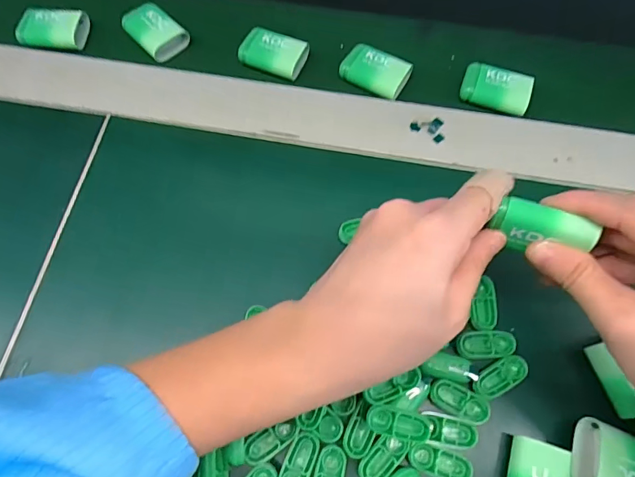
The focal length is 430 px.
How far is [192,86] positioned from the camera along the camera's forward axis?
0.344 m

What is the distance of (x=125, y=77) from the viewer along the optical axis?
1.117 feet

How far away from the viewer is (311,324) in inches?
7.61

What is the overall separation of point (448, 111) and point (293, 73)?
12.5 centimetres

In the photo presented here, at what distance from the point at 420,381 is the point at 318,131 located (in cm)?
19.0

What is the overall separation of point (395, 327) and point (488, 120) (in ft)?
0.722

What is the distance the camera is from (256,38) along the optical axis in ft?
1.142

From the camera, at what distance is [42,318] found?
10.72 inches

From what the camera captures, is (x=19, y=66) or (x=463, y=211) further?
(x=19, y=66)

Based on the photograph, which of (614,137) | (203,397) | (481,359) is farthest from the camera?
(614,137)

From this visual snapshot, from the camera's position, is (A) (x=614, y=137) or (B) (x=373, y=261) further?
(A) (x=614, y=137)

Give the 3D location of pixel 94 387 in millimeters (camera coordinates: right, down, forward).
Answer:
(-98, 66, 190)

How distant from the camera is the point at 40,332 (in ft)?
0.886

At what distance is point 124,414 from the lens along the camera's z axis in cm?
17.7

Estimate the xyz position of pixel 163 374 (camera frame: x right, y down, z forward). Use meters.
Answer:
(-0.068, 0.060, 0.191)

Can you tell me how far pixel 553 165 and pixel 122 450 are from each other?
12.60 inches

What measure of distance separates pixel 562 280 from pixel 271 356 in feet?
0.464

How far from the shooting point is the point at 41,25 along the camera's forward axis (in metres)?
0.354

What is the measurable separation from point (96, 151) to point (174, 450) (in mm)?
229

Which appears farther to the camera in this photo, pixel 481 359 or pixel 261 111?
pixel 261 111

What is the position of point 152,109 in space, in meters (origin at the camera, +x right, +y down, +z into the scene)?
(-0.124, -0.097, 0.328)

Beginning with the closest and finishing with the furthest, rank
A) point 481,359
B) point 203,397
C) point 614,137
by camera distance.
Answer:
point 203,397 → point 481,359 → point 614,137

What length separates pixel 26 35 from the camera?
1.162 ft
